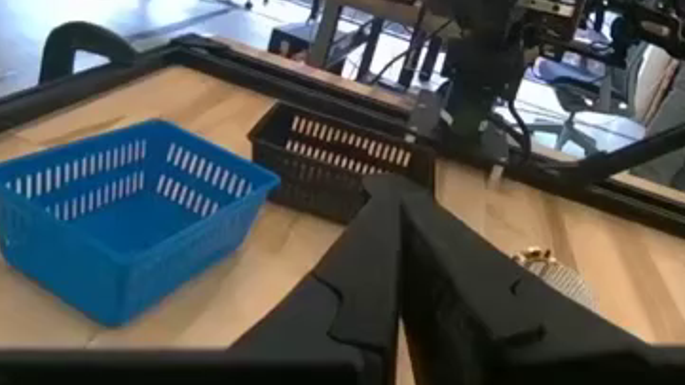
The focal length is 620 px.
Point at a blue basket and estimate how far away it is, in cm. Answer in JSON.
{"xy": [124, 209], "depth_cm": 42.9}
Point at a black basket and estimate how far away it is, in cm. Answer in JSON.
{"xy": [296, 154], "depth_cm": 48.3}
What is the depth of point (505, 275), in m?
0.073
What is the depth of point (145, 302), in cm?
34.2
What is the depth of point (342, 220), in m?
0.506
